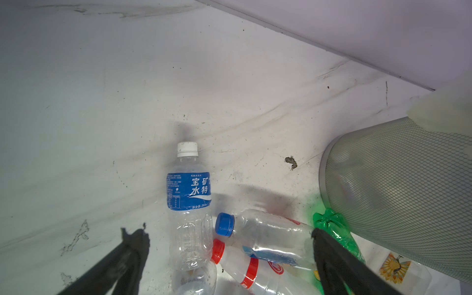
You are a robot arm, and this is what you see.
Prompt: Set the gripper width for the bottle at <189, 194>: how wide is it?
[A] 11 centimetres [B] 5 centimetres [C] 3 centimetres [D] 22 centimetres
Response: B

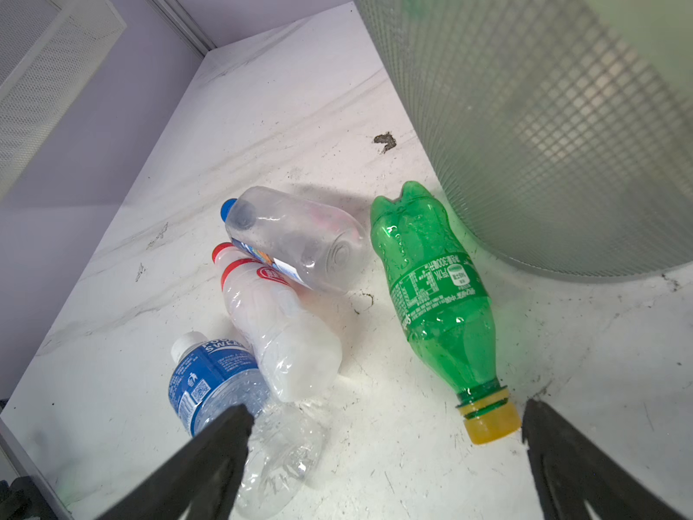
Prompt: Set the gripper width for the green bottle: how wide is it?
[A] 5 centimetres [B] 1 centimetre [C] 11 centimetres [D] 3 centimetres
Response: A

